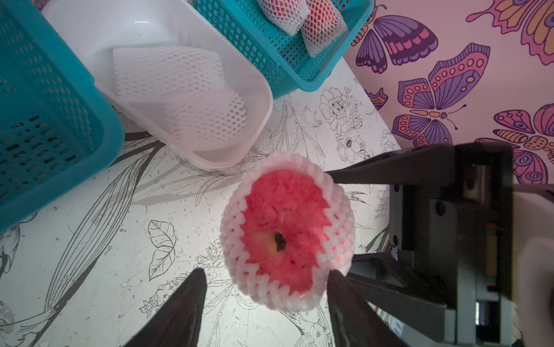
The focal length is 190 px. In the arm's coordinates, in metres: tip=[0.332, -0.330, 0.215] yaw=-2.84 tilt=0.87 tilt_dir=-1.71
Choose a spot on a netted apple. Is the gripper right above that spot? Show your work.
Netted apple: at (282, 228)
Where the gripper would land: (265, 278)
Offset right in the image ≈ 0.005 m
Offset up in the image ≈ 0.024 m
Image right, in the arm's axes = (cos(yaw), sin(yaw)) = (cos(-2.84), sin(-2.84)) = (-0.955, -0.297)
Image up, in the arm's axes = (-sin(yaw), cos(yaw)) = (0.297, -0.955)
Move = offset right × image right + offset up × image up = 0.005 × (-0.955, -0.297) + 0.024 × (0.297, -0.955) = (0.002, -0.024) m
Goal = tip + move = (0.332, -0.330) + (0.002, -0.024) = (0.334, -0.354) m
Length of the move = √(0.002² + (-0.024)²) = 0.024 m
Lined up (within 0.02 m)? 0.024 ≥ 0.02, so no
